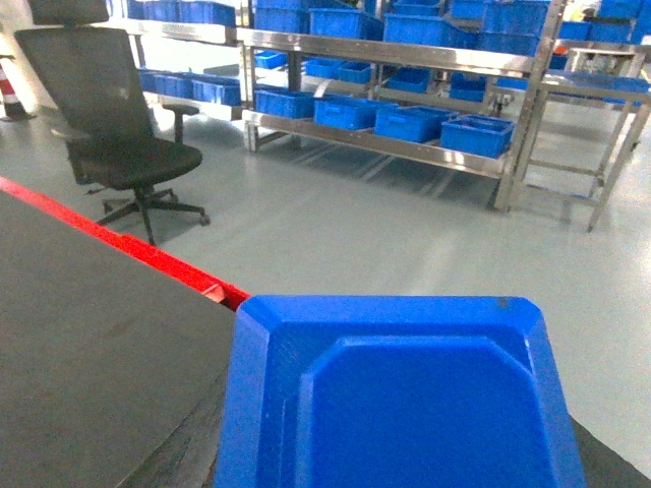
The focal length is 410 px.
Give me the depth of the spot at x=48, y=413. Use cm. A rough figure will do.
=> 39
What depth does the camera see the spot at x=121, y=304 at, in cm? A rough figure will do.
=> 53
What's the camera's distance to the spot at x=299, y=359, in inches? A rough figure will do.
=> 3
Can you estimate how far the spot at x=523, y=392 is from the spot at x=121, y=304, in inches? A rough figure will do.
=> 22
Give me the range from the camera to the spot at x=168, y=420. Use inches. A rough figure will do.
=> 15
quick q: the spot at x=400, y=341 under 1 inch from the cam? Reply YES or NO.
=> NO
